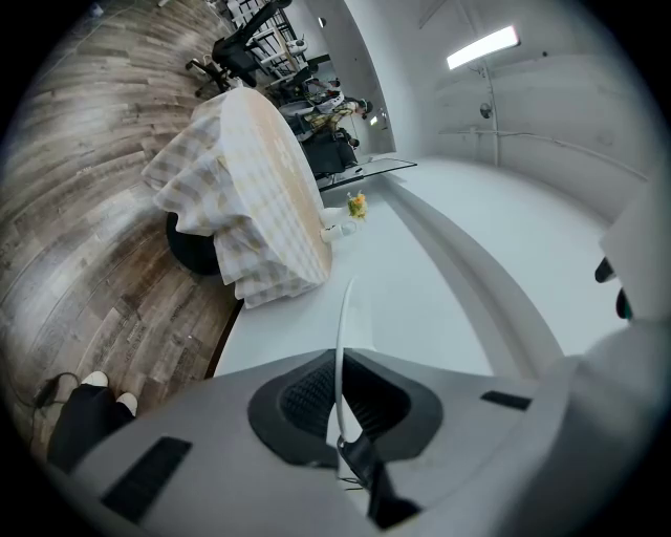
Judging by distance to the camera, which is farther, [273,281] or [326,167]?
[326,167]

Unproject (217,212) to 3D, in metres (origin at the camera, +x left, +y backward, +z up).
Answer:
(0.267, -0.289, 0.128)

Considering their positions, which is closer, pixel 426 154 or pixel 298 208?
pixel 298 208

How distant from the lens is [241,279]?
46.6 cm

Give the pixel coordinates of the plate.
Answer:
(341, 324)

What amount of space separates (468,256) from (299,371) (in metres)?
0.948

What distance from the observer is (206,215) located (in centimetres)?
28.6

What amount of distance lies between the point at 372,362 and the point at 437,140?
3956mm

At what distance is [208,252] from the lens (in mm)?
658

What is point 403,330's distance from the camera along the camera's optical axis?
56.8 cm

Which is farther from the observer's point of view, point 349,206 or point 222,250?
point 349,206

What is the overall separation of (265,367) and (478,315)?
0.762m

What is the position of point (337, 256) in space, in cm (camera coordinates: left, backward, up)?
(0.9, -105.0, 9.1)

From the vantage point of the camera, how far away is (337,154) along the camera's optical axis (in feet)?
4.792

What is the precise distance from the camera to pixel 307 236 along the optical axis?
66.5 centimetres

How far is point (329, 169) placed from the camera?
1.392m

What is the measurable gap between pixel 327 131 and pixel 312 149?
0.420 m

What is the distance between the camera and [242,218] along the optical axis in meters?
0.318
